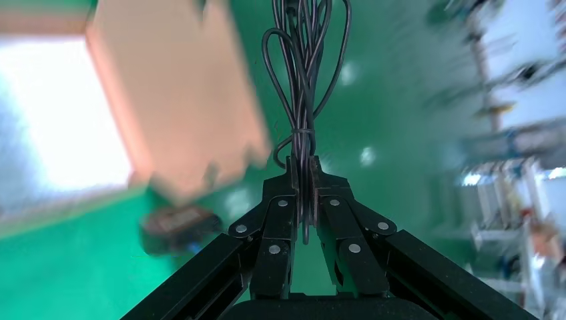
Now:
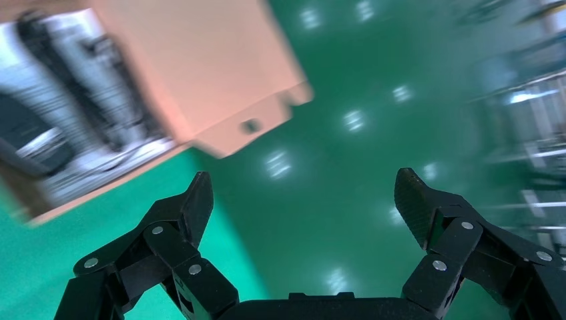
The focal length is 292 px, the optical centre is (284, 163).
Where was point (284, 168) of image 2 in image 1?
hidden
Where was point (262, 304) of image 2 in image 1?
on the gripper
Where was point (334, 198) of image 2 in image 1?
hidden
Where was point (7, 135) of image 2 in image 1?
out of view
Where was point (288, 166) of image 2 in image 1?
hidden
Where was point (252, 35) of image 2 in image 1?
[231, 98]
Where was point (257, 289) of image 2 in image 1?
out of view
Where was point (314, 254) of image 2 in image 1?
hidden
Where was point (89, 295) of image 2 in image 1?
on the gripper
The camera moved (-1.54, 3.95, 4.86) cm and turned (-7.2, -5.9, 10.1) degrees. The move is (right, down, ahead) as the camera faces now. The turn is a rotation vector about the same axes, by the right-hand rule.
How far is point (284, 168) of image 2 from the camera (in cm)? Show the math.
Match in image 1: hidden, so can't triangulate
Estimated depth ≈ 54.3 cm
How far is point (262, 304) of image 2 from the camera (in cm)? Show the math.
Match in image 1: it moves with the camera, so can't triangulate
Estimated depth ≈ 6.8 cm
